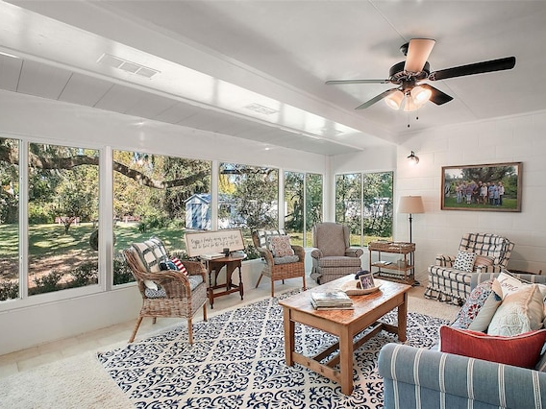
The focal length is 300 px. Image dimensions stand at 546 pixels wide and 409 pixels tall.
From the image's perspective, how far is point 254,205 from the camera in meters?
5.12

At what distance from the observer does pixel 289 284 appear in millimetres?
4909

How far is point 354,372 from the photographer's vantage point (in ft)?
7.66

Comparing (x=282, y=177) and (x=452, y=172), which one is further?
(x=282, y=177)

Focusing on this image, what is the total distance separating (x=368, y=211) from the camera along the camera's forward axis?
5.88 m

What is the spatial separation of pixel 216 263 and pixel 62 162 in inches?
82.8

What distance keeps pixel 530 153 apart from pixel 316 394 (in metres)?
4.26

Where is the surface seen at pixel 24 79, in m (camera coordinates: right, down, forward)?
(-2.10, -1.06, 2.55)

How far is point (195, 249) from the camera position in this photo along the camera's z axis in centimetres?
400

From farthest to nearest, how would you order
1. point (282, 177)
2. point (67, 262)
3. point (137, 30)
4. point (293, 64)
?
point (282, 177) → point (67, 262) → point (293, 64) → point (137, 30)

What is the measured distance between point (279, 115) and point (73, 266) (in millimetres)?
2867

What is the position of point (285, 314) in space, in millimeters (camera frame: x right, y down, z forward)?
(109, 913, 2448)

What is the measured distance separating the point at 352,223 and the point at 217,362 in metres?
4.29

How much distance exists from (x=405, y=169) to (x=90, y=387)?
5.13 metres

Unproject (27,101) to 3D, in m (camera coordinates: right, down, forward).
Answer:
(-2.38, -1.01, 2.93)

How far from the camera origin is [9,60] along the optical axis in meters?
2.23

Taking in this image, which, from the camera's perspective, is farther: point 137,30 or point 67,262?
point 67,262

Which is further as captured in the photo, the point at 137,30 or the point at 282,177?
the point at 282,177

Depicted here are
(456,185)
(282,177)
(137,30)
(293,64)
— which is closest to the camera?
(137,30)

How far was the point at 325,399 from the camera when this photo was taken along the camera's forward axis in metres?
2.02

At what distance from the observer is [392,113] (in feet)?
13.2

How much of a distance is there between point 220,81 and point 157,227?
2.22 meters

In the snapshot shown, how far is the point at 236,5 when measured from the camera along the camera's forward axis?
187cm
